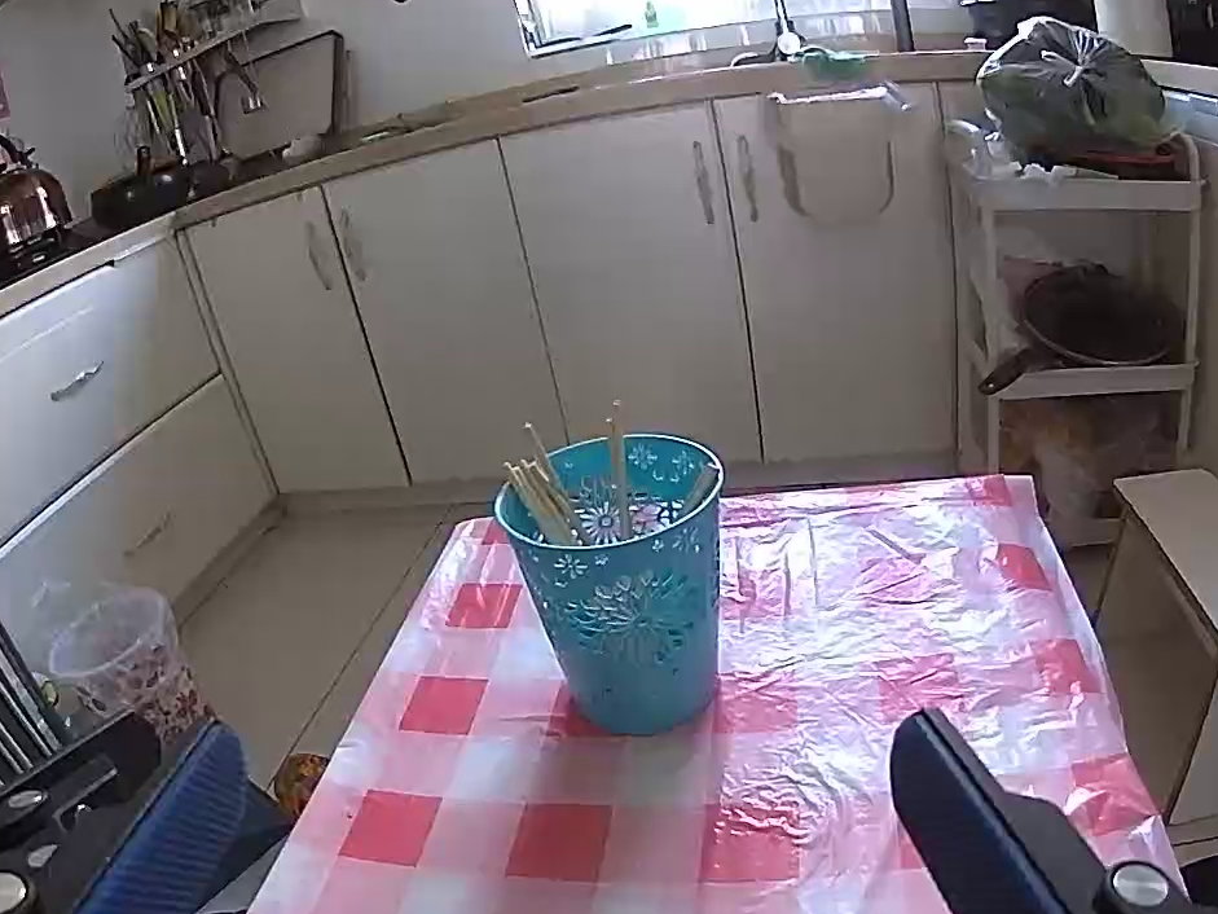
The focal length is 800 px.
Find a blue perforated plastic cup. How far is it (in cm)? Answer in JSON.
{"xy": [631, 619], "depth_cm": 44.2}
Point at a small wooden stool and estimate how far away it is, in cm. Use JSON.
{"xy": [1213, 631], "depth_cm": 61.6}
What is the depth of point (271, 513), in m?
1.791
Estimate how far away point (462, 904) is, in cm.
40.3
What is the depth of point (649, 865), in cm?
40.6
